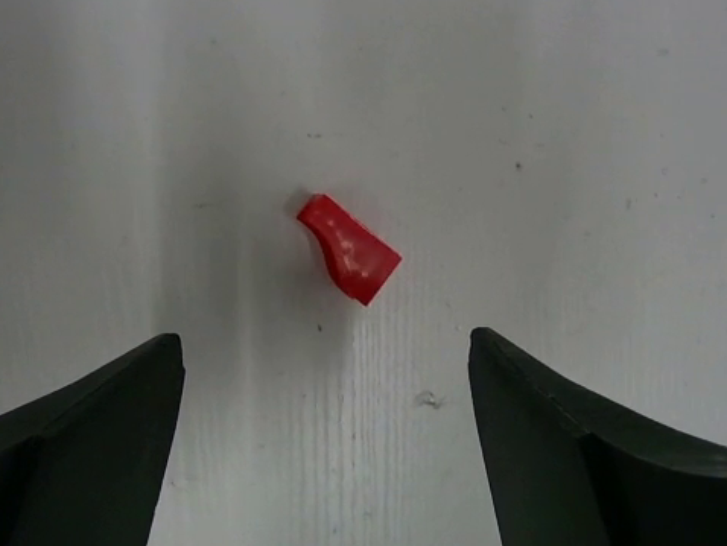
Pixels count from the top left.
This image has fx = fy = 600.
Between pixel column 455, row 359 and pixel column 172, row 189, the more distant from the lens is pixel column 455, row 359.
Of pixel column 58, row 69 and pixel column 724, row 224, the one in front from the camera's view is pixel column 58, row 69.
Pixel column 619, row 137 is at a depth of 219 millimetres.
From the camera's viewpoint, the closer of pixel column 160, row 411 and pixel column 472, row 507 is pixel column 160, row 411.
